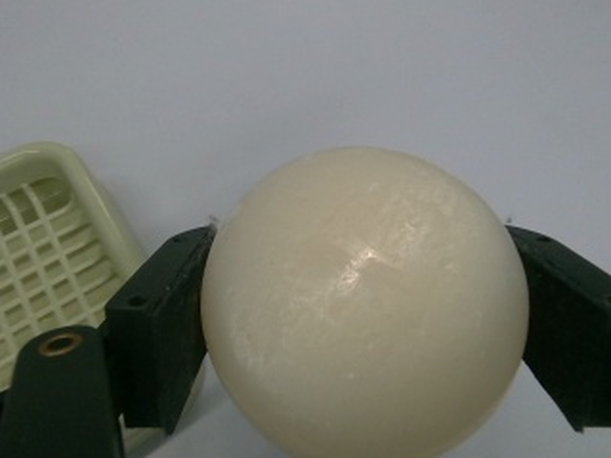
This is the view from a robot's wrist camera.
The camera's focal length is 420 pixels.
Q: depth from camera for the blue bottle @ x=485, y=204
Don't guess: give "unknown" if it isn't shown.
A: unknown
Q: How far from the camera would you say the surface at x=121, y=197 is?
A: 19.7 cm
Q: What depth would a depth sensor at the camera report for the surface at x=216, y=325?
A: 7.6 cm
